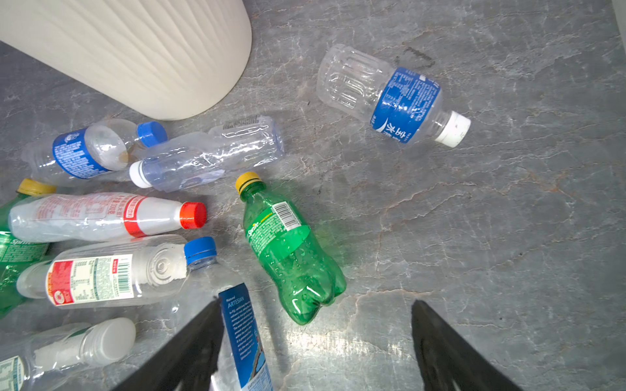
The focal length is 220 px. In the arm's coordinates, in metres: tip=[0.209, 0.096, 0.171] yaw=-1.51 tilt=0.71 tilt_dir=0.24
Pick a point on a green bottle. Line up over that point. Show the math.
Green bottle: pixel (305, 273)
Where the gripper would land: (331, 278)
Gap right in the image ~ -0.023 m
Gap up in the image ~ 0.003 m
Image right, in the arm's axes = (cos(yaw), sin(yaw)) = (cos(-1.51), sin(-1.51)) = (0.061, -0.998)
Image up, in the arm's axes = (-sin(yaw), cos(yaw)) = (0.998, 0.061)
Move = gap right * image right + gap up * image up = -0.023 * (0.061, -0.998) + 0.003 * (0.998, 0.061) = (0.002, 0.023) m
Target = tip + move = (0.209, 0.096) + (0.002, 0.023) = (0.211, 0.119) m
Distance to move = sqrt(0.002**2 + 0.023**2) = 0.023 m
Lined up to begin with (within 0.02 m)? 0.023 >= 0.02, so no
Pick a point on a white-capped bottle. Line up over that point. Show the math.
White-capped bottle: pixel (383, 94)
Where the gripper would land: (331, 278)
Gap right in the image ~ 0.055 m
Gap up in the image ~ 0.163 m
Image right, in the arm's axes = (cos(yaw), sin(yaw)) = (cos(-1.51), sin(-1.51)) = (0.061, -0.998)
Image up, in the arm's axes = (-sin(yaw), cos(yaw)) = (0.998, 0.061)
Move = gap right * image right + gap up * image up = 0.055 * (0.061, -0.998) + 0.163 * (0.998, 0.061) = (0.166, -0.045) m
Target = tip + move = (0.209, 0.096) + (0.166, -0.045) = (0.375, 0.051) m
Distance to move = sqrt(0.166**2 + (-0.045)**2) = 0.172 m
Lined up to begin with (within 0.02 m)? 0.172 >= 0.02, so no
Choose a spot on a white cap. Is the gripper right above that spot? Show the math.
White cap: pixel (455, 129)
Where the gripper would land: (331, 278)
Gap right in the image ~ 0.124 m
Gap up in the image ~ 0.131 m
Image right, in the arm's axes = (cos(yaw), sin(yaw)) = (cos(-1.51), sin(-1.51)) = (0.061, -0.998)
Image up, in the arm's axes = (-sin(yaw), cos(yaw)) = (0.998, 0.061)
Move = gap right * image right + gap up * image up = 0.124 * (0.061, -0.998) + 0.131 * (0.998, 0.061) = (0.138, -0.116) m
Target = tip + move = (0.209, 0.096) + (0.138, -0.116) = (0.347, -0.020) m
Distance to move = sqrt(0.138**2 + (-0.116)**2) = 0.180 m
Lined up (within 0.02 m)? 0.180 >= 0.02, so no
